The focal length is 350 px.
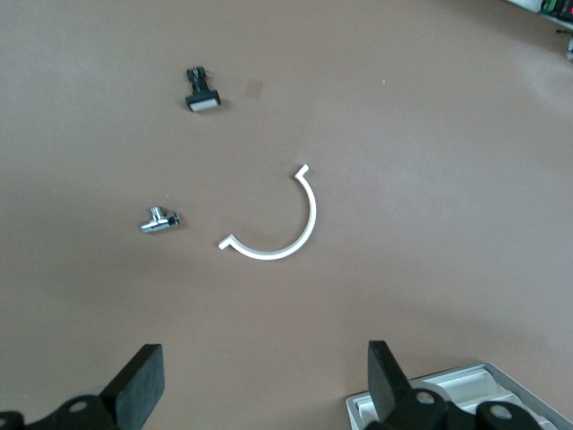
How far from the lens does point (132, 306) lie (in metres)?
0.579

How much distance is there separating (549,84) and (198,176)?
0.626m

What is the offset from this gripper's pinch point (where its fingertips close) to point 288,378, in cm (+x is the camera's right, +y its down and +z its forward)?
(0.9, 22.4, 45.5)

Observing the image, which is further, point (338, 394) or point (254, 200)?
point (338, 394)

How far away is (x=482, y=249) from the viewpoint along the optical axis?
625 millimetres

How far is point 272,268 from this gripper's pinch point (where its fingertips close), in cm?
43.0

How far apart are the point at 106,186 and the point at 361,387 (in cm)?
56.4

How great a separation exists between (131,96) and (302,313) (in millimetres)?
453

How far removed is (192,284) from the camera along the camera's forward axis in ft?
1.917

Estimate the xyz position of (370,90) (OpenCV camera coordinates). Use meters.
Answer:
(0.135, -0.214, 0.575)

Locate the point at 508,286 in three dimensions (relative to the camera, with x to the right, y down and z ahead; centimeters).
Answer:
(40.6, 12.5, 63.8)

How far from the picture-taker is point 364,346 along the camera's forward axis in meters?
0.625

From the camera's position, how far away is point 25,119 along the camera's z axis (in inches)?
20.92

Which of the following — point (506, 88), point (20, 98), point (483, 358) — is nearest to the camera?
point (20, 98)

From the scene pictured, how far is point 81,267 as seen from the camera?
56.4 centimetres

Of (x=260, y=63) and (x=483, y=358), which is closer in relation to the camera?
(x=260, y=63)

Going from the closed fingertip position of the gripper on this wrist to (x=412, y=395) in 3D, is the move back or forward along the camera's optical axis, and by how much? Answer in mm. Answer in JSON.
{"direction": "back", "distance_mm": 58}

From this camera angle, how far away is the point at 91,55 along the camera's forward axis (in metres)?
0.530

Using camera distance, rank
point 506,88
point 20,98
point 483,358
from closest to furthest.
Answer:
point 20,98 < point 506,88 < point 483,358

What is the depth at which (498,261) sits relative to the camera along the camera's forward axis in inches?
24.82

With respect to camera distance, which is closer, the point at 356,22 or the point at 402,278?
the point at 356,22

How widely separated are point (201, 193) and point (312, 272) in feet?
0.754

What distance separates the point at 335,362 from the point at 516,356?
35.2 centimetres

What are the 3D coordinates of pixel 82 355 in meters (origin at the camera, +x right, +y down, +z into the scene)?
(-0.349, 0.230, 0.581)

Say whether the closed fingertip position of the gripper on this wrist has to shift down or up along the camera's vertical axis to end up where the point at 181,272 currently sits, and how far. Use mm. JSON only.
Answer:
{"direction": "down", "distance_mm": 28}

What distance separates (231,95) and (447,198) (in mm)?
408

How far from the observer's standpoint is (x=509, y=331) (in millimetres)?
649
